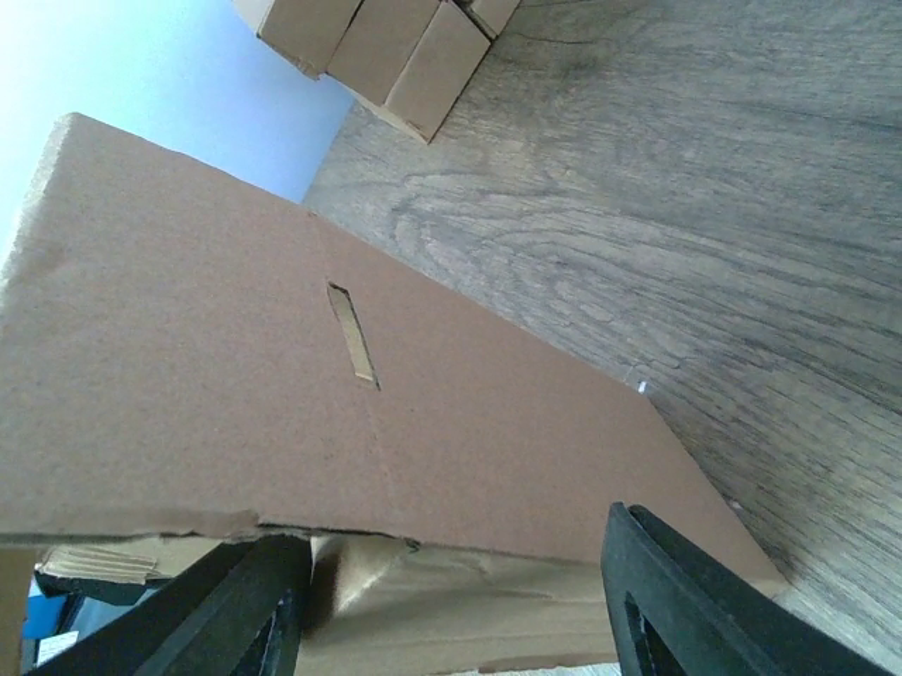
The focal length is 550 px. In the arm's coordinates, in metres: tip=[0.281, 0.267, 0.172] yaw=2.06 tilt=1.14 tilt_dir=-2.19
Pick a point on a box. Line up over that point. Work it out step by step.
Box: pixel (283, 382)
Where the gripper would land: (457, 536)
Offset right in the image ≈ -0.005 m
Offset up in the image ≈ 0.020 m
Image right, in the arm's axes = (cos(yaw), sin(yaw)) = (cos(2.06), sin(2.06)) = (-0.470, 0.883)
Image up, in the arm's axes = (-sin(yaw), cos(yaw)) = (-0.883, -0.470)
Move = offset right × image right + offset up × image up = -0.005 × (-0.470, 0.883) + 0.020 × (-0.883, -0.470) = (-0.015, -0.014) m
New position = tip + move = (0.281, 0.267) + (-0.015, -0.014) = (0.266, 0.253) m
Distance to move = √((-0.015)² + (-0.014)²) = 0.021 m
Lined up before the move (within 0.02 m)? 0.021 ≥ 0.02, so no
